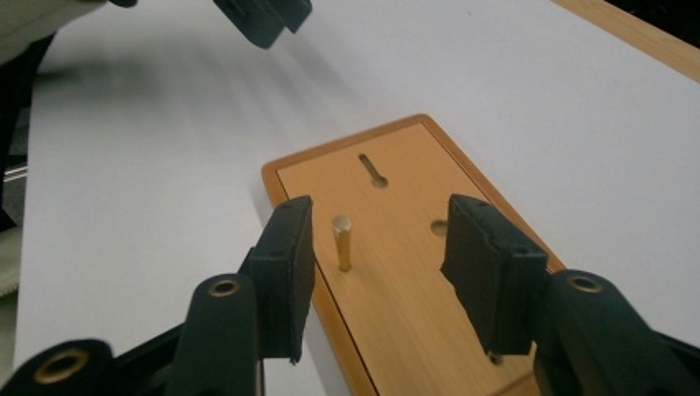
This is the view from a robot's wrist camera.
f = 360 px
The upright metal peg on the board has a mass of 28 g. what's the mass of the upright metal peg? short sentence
The peg has a mass of 28 g.
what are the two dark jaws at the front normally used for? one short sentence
They are used for gripping and holding objects.
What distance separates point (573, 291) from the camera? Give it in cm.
6.5
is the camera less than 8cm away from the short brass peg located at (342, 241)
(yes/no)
no
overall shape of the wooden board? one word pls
Rectangular
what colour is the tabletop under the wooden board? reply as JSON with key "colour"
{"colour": "white"}
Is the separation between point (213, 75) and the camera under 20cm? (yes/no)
no
